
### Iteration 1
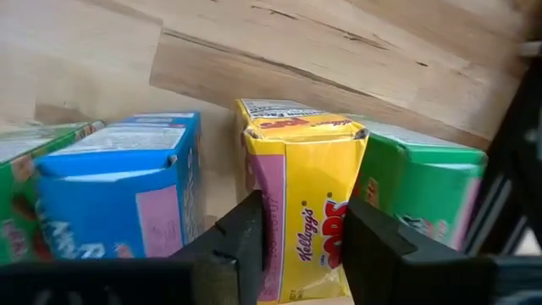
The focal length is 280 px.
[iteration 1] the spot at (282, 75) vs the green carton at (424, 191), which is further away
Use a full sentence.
Seen from the camera, of the spot at (282, 75) and the green carton at (424, 191) the further one is the spot at (282, 75).


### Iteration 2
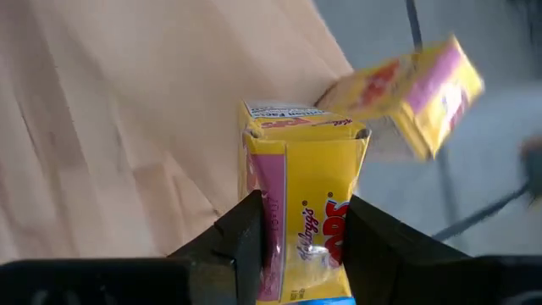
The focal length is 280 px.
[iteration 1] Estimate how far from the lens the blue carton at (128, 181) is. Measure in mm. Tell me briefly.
The depth of the blue carton at (128, 181) is 83 millimetres.


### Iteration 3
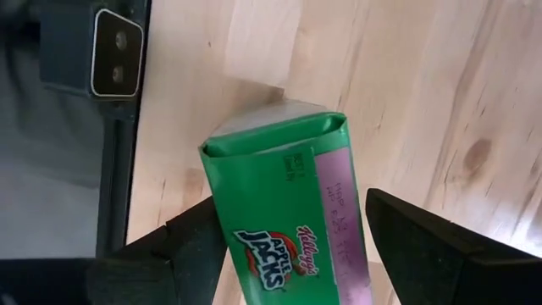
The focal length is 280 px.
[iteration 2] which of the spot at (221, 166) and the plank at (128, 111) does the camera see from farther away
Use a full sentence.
In terms of distance to the camera, between the spot at (221, 166) and the plank at (128, 111) the larger belongs to the plank at (128, 111).

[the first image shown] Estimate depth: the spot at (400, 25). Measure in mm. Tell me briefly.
The spot at (400, 25) sits 212 millimetres from the camera.

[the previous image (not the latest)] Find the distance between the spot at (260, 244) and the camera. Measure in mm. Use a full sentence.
The spot at (260, 244) appears at a camera distance of 86 millimetres.

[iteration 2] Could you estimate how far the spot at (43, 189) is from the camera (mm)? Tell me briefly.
The camera depth at the spot at (43, 189) is 310 millimetres.

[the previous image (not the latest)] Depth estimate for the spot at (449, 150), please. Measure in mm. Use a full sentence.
The camera sees the spot at (449, 150) at a depth of 1807 millimetres.

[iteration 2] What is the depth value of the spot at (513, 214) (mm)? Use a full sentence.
Along the camera's viewing axis, the spot at (513, 214) is 2068 millimetres out.

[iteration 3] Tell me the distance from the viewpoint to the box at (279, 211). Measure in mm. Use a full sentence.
Along the camera's viewing axis, the box at (279, 211) is 77 millimetres out.

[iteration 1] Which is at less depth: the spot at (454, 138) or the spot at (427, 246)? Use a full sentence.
Between the spot at (454, 138) and the spot at (427, 246), the lens is nearest to the spot at (427, 246).

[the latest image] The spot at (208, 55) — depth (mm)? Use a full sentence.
Looking through the camera, the spot at (208, 55) is about 184 millimetres away.

